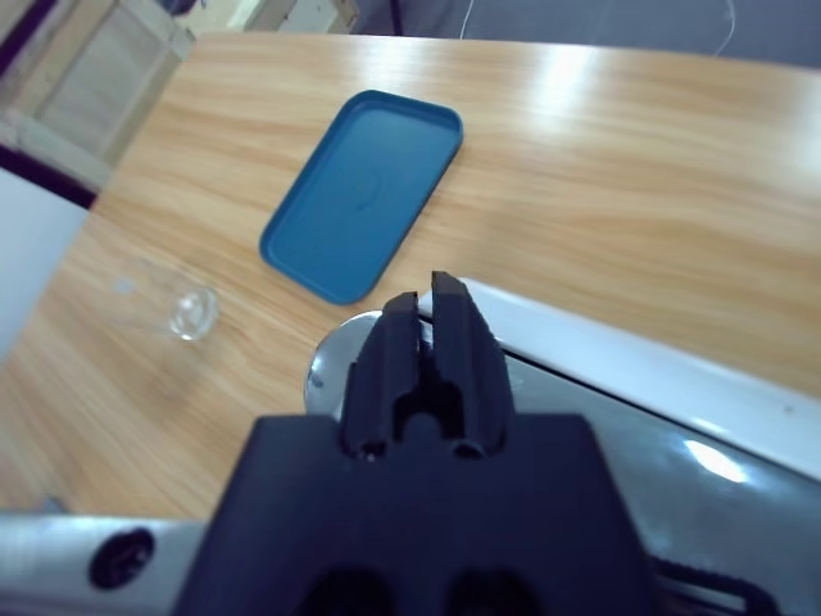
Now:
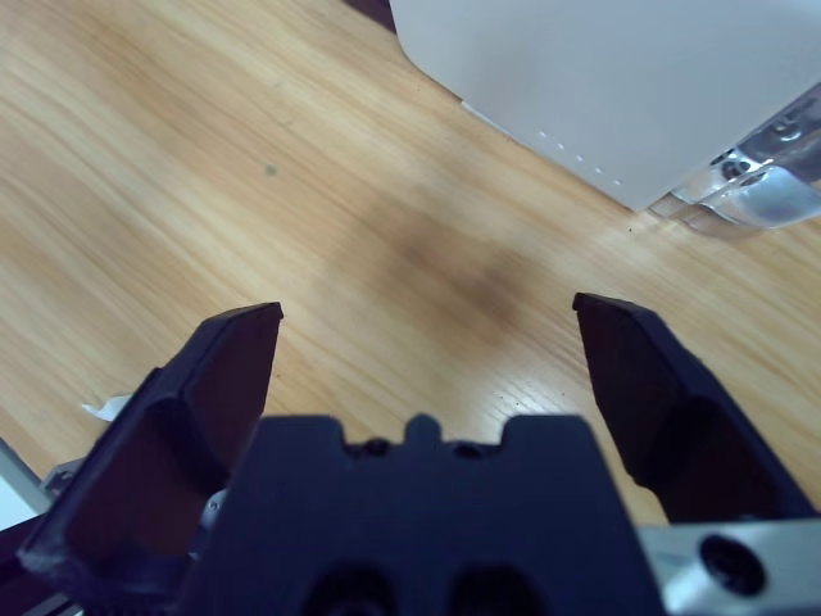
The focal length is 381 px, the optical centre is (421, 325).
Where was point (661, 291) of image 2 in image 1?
out of view
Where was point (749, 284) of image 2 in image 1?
out of view
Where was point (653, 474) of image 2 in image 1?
on the gripper
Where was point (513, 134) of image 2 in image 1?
hidden
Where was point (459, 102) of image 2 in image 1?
hidden
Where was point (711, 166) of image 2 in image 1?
out of view
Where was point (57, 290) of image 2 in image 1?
out of view
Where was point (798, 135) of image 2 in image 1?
out of view
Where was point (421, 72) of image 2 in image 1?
hidden
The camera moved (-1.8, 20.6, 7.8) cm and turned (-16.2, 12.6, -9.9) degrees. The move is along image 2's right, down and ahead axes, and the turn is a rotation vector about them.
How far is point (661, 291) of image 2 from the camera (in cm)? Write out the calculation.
Match in image 1: out of view, so can't triangulate
Depth ≈ 22.1 cm
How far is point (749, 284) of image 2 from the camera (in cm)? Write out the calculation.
Match in image 1: out of view, so can't triangulate
Depth ≈ 21.5 cm
